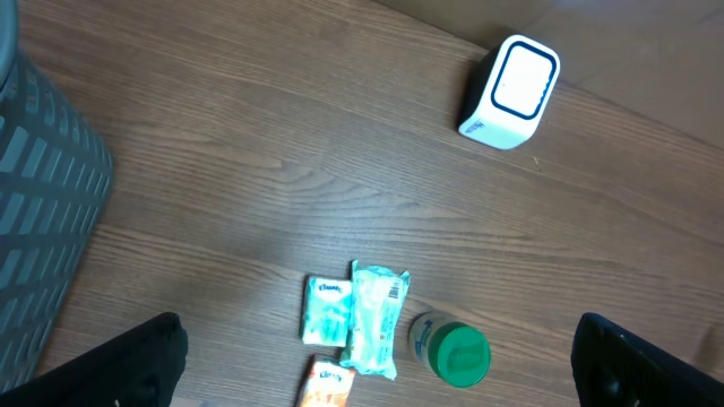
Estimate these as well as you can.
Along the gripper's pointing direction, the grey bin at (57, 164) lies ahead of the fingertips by 0.18 metres.
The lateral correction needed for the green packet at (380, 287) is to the right.
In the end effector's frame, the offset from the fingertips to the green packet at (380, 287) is 0.02 metres to the right, 0.21 metres down and 0.28 metres forward.
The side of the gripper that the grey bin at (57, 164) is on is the left.
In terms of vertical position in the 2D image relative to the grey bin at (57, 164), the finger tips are further down.
